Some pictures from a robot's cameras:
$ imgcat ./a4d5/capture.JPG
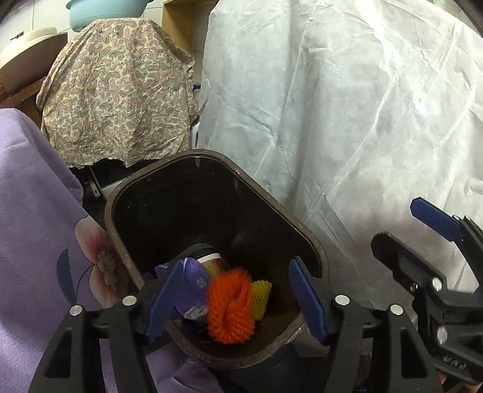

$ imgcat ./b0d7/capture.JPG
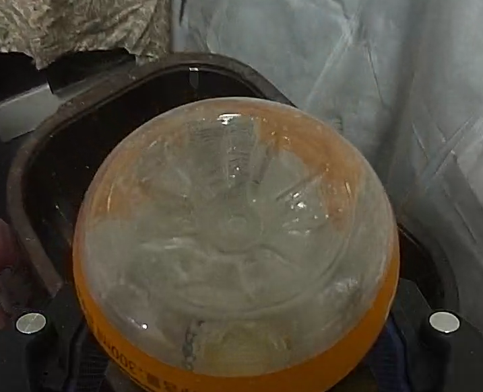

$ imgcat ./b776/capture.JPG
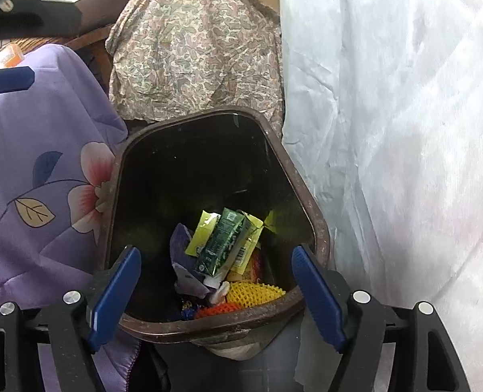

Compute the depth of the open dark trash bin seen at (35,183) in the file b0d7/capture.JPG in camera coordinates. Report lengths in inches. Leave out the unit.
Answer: 10.6
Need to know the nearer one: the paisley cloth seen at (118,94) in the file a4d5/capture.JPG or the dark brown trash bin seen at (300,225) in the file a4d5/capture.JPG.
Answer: dark brown trash bin
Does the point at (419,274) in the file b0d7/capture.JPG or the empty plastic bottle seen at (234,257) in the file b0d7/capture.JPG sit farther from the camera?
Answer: point at (419,274) in the file b0d7/capture.JPG
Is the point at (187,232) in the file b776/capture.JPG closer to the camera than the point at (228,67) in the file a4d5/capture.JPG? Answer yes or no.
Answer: no
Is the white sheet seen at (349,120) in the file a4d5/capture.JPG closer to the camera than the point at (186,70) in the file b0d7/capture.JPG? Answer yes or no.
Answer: yes
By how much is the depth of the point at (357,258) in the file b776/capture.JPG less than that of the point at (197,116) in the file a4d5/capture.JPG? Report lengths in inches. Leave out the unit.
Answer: 22.6
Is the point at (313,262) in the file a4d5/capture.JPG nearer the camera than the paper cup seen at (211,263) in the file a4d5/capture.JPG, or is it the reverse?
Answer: point at (313,262) in the file a4d5/capture.JPG
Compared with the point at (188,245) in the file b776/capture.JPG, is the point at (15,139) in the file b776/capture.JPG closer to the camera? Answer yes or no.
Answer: yes
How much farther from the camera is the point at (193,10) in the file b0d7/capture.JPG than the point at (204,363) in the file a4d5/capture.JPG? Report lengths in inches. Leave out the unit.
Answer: 17.7
